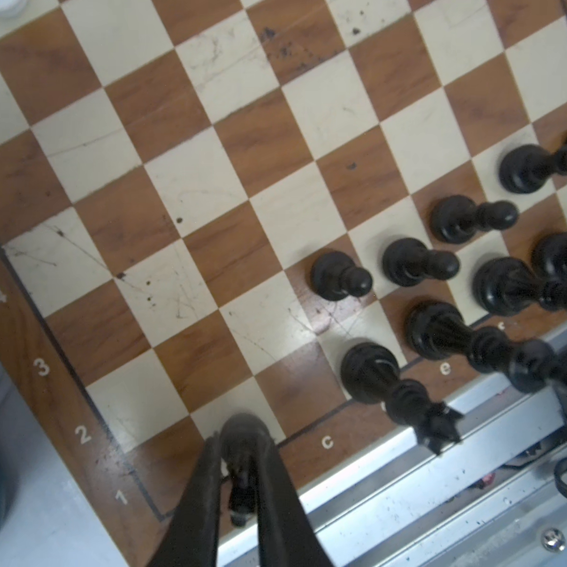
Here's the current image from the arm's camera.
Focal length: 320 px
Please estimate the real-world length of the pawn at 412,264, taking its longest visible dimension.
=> Approx. 2.3 cm.
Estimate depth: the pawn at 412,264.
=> Approx. 10.3 cm.
